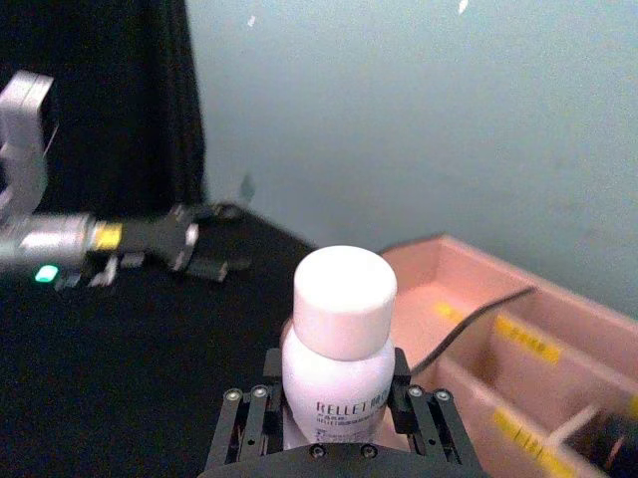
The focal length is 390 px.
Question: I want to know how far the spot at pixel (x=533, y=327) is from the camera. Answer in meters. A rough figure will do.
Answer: That's 0.33 meters.

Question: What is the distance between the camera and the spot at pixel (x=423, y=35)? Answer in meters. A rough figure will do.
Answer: About 0.45 meters from the camera.

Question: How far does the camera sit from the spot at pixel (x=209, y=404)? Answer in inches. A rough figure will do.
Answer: Looks like 14 inches.

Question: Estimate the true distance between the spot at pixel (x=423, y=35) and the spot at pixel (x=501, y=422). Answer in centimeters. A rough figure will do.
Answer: 41 centimeters or so.

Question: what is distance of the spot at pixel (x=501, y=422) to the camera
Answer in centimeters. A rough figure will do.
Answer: Its depth is about 24 centimeters.

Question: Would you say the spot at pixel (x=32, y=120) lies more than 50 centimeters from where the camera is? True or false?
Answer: false

